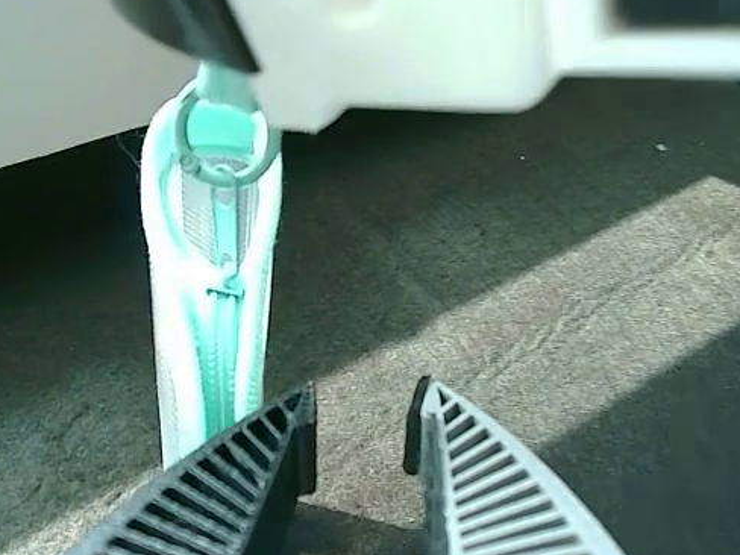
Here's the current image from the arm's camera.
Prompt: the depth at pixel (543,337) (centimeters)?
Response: 42.6 centimeters

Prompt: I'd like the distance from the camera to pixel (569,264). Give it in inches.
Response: 18.5 inches

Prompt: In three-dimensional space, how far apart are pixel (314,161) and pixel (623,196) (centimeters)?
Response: 23.6 centimeters

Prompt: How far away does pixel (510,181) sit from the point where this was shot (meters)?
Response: 0.523 meters

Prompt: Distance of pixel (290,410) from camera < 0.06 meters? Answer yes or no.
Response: no

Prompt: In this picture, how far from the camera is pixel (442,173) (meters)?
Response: 0.521 meters

